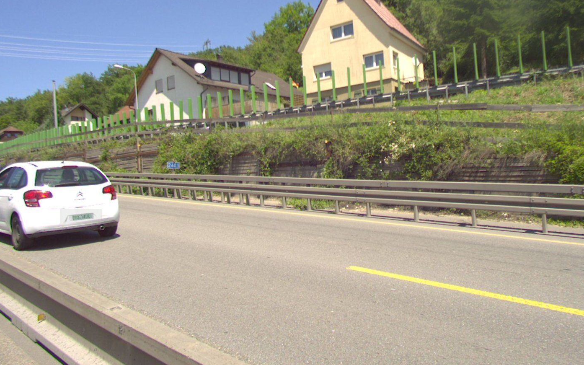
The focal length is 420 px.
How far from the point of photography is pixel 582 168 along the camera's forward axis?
28.4ft

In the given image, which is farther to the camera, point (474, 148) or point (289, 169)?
point (289, 169)

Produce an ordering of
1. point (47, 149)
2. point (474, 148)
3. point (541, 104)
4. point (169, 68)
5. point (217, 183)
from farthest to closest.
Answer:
point (169, 68)
point (47, 149)
point (217, 183)
point (541, 104)
point (474, 148)

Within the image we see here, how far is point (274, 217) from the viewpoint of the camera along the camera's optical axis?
1076 cm

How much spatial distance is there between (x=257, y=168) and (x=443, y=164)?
277 inches

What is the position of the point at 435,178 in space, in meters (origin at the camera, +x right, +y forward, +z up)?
(3.75, 10.83, 0.11)

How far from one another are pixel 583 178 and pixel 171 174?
14.1 meters

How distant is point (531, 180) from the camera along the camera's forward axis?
9.59 meters

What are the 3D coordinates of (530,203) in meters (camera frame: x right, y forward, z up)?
(4.58, 7.95, -0.39)

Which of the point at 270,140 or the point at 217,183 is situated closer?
the point at 270,140

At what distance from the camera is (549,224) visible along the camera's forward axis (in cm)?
792

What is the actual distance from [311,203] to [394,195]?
389 centimetres

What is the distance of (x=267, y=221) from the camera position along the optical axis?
10179 millimetres

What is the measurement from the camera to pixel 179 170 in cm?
1741

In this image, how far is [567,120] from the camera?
10.5m

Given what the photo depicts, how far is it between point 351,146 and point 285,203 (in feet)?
8.83

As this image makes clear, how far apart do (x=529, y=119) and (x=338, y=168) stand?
5474 millimetres

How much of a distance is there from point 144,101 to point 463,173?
40302mm

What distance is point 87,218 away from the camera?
633 cm

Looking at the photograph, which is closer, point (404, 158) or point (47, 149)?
point (404, 158)

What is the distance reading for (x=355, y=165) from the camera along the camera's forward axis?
12597 mm

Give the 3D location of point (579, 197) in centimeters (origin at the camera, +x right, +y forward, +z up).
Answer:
(610, 873, -30)

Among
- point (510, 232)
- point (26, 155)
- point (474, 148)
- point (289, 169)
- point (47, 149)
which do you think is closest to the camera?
point (510, 232)
